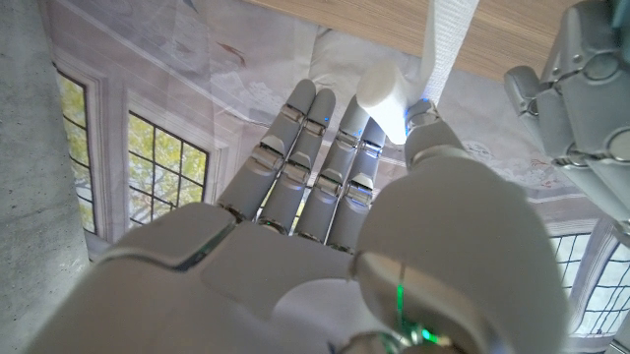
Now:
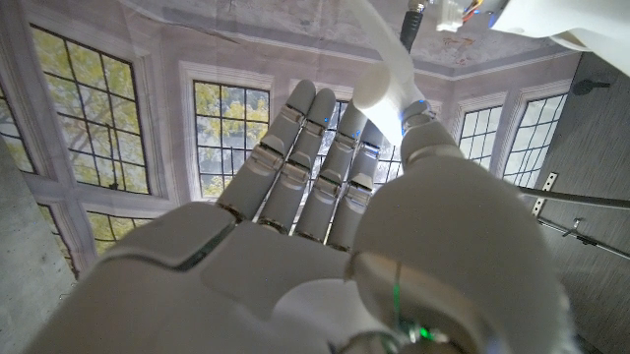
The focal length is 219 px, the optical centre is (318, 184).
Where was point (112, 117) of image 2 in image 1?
[178, 197]
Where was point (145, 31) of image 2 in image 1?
[228, 127]
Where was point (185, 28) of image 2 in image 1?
[267, 127]
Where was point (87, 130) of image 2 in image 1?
[151, 205]
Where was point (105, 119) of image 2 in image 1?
[171, 198]
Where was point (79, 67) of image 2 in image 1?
[160, 150]
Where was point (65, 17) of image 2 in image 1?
[161, 108]
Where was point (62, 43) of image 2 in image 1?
[151, 129]
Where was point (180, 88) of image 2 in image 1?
hidden
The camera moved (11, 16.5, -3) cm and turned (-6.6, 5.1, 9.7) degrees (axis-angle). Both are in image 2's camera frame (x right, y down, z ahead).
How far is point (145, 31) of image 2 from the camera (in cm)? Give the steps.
Same point in image 1: (228, 127)
Lens distortion: small, but non-square pixels can throw off triangulation
Depth by eye ~ 44.3 cm
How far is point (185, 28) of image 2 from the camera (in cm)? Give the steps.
Same point in image 1: (267, 127)
Lens distortion: small, but non-square pixels can throw off triangulation
Depth by eye ~ 45.4 cm
